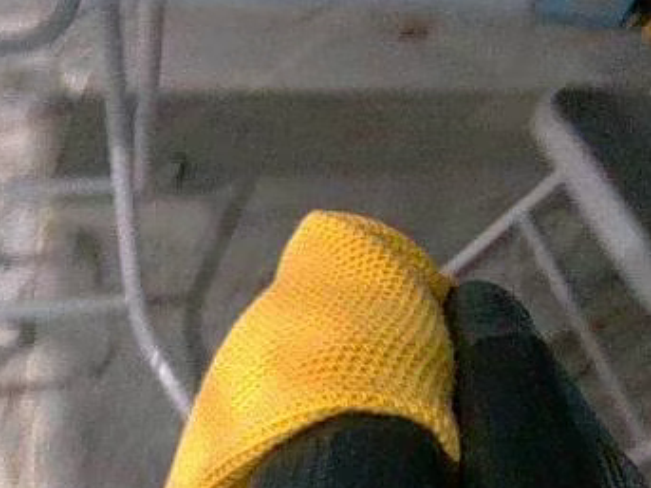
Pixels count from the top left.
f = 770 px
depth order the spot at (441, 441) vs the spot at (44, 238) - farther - the spot at (44, 238)
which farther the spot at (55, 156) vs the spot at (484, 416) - the spot at (55, 156)
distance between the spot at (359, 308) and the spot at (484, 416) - 1.7 cm
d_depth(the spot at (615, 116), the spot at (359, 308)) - 81.9 cm
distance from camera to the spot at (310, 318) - 7.6 cm
